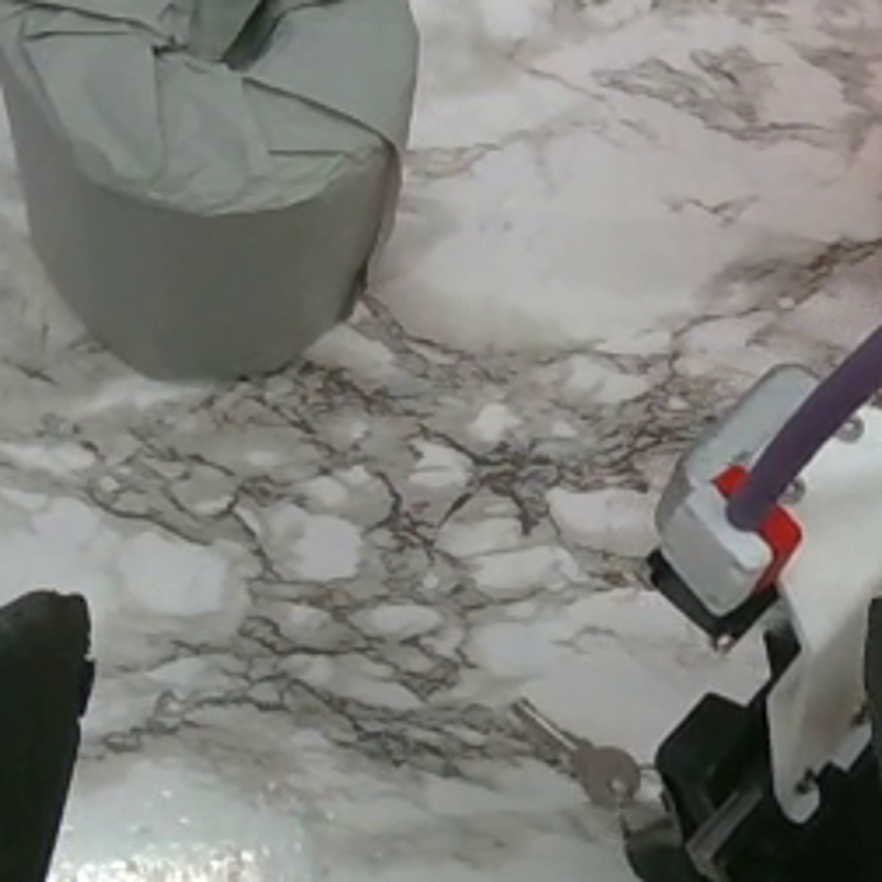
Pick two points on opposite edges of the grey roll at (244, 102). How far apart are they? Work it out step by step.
Real span ≈ 10.4 cm
Edges: (17, 148), (418, 68)
Span in the image = √((418 - 17)² + (148 - 68)²) = 409 px
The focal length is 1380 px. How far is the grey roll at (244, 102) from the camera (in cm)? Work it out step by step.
Depth = focal length × real span / span in the image = 1380 × 10.4 / 409 = 35.1 cm
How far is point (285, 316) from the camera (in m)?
0.395
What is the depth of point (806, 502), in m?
0.251
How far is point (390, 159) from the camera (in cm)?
35.2
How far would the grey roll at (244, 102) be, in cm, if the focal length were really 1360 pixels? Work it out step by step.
Depth = focal length × real span / span in the image = 1360 × 10.4 / 409 = 34.6 cm
